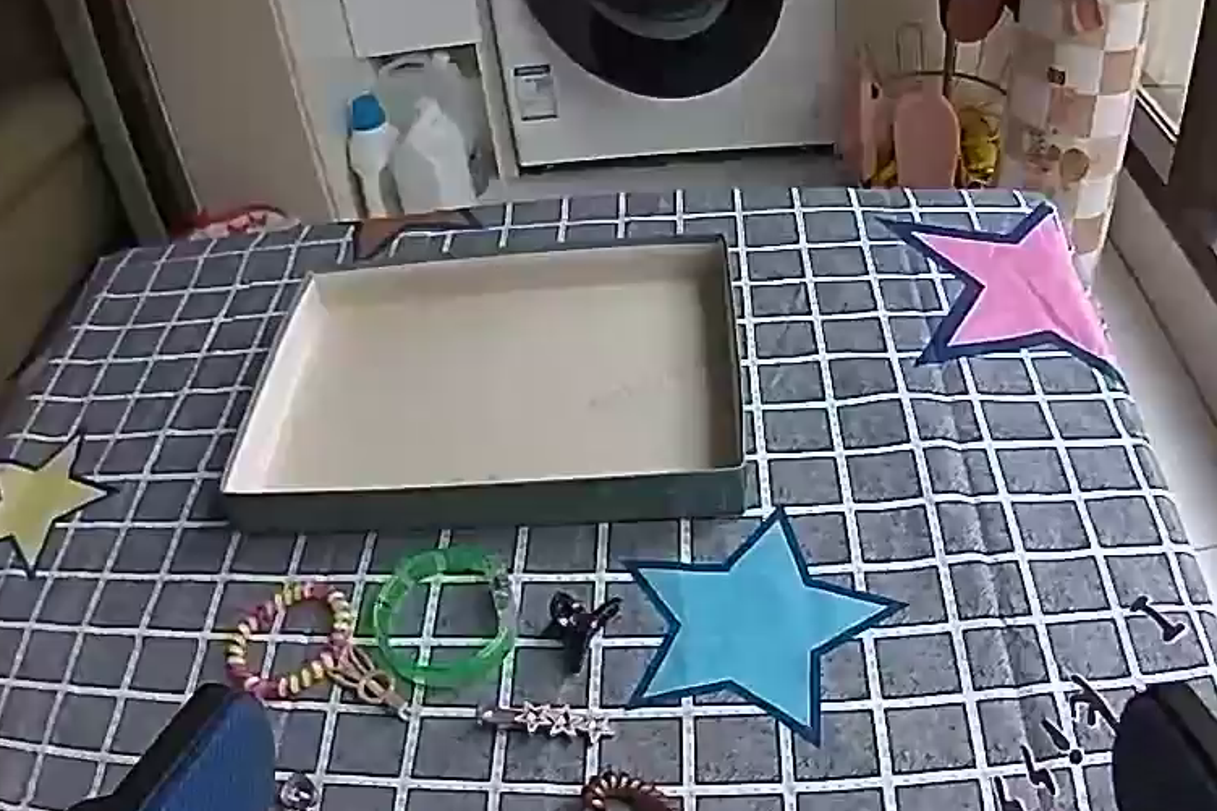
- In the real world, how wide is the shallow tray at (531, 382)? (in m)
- 0.305 m
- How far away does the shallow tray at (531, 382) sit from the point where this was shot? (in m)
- 0.604 m
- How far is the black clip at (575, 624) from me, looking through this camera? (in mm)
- 477 mm
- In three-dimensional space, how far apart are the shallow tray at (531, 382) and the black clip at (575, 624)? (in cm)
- 18.0 cm
